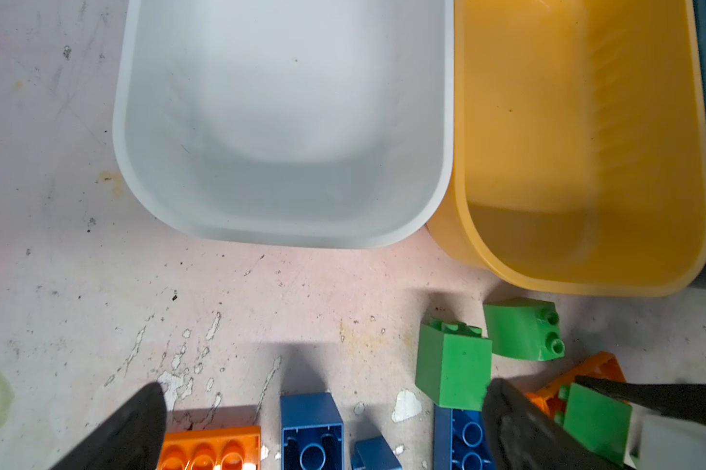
Q: Sweeping the blue brick at [311, 420] farther from the green lego at [456, 354]: fingers go on which side of the blue brick at [311, 420], left or right, in the camera view?
1) right
2) left
A: 1) right
Q: Is this statement false or true: the orange brick at [204, 448] is not to the right of the blue brick at [311, 420]?
1) false
2) true
A: 2) true
Q: Seen through the back of a slide of this image, which side holds the orange brick at [204, 448], left or right?
1) right
2) left
A: 1) right
